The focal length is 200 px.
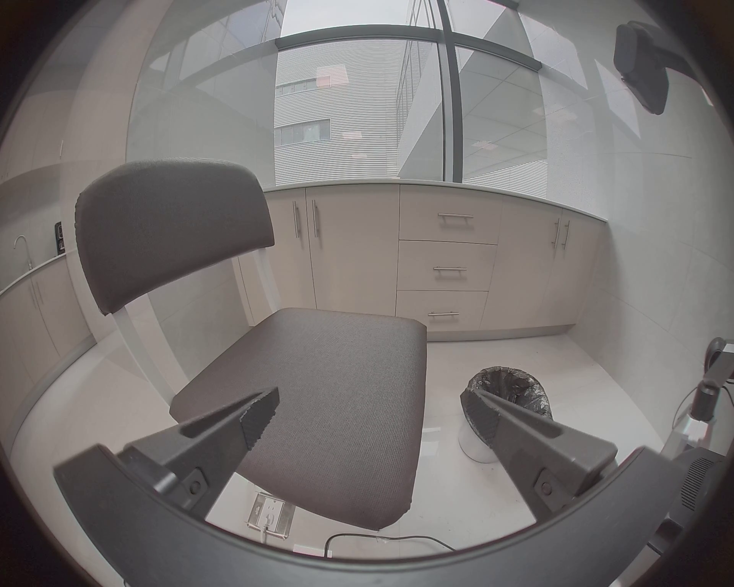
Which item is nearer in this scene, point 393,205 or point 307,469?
point 307,469

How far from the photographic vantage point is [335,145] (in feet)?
3.536

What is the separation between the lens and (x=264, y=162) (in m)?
1.018

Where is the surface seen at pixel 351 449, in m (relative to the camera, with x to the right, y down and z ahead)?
(-0.016, 0.163, 0.175)

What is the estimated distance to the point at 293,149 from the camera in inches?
42.94

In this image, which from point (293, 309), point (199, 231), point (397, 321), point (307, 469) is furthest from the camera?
point (293, 309)

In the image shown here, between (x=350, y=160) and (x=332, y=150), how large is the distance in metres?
0.138

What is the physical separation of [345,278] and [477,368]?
76.2 cm

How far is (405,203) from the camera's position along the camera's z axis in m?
0.724

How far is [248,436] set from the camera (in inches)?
2.55

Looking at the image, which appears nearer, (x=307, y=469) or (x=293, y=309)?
(x=307, y=469)

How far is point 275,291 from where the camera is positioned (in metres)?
0.498

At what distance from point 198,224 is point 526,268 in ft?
3.882

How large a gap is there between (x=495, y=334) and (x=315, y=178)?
148.0cm

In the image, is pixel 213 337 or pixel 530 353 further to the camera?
pixel 530 353

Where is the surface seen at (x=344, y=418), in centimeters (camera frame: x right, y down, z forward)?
(-2.7, 14.9, 21.2)

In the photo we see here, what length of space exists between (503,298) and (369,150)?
1165 mm

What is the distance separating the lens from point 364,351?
33.3 cm

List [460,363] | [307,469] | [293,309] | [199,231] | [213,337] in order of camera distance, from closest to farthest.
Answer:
[307,469]
[199,231]
[293,309]
[213,337]
[460,363]

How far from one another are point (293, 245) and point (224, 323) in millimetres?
486

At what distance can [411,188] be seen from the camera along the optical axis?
699 millimetres

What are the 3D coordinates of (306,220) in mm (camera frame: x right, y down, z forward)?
(-249, -298, 759)

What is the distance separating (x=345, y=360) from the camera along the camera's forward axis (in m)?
0.313
